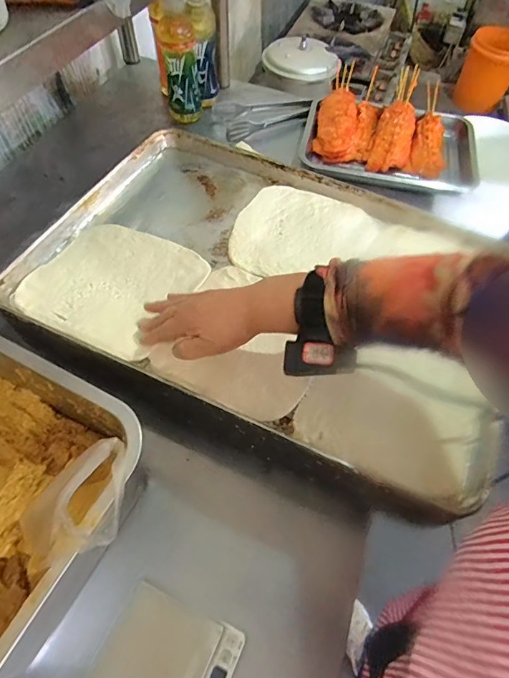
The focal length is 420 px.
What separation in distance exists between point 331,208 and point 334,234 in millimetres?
51

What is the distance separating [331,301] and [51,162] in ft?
2.311

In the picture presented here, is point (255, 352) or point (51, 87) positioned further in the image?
point (51, 87)

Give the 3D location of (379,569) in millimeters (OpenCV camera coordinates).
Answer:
(343, 623, 1170)

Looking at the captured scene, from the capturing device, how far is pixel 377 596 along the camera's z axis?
3.771 feet

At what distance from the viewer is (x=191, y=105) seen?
2.846ft

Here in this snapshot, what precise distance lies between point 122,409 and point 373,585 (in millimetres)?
1055

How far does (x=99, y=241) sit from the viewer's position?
0.584m

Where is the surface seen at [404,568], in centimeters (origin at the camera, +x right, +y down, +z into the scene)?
(40.8, 61.4, 115.1)

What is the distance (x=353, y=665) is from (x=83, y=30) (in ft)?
5.224

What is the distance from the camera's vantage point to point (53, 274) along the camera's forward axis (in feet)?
1.836

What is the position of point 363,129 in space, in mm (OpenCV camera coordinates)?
(235, -450, 862)

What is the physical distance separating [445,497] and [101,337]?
1.385 feet

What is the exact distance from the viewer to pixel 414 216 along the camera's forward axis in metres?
0.619

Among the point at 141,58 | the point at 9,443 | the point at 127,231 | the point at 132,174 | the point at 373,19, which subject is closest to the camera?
the point at 9,443

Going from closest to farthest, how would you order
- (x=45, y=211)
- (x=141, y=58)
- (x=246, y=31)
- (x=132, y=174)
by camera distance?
(x=132, y=174) < (x=45, y=211) < (x=141, y=58) < (x=246, y=31)

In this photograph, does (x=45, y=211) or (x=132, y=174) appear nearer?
(x=132, y=174)

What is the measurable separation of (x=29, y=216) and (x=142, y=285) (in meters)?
0.338

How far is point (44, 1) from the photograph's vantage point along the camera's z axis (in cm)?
50.3

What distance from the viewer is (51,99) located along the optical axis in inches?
34.73

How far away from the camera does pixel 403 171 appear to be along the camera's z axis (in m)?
0.802

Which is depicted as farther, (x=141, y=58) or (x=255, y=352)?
(x=141, y=58)

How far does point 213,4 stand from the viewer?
0.814 meters
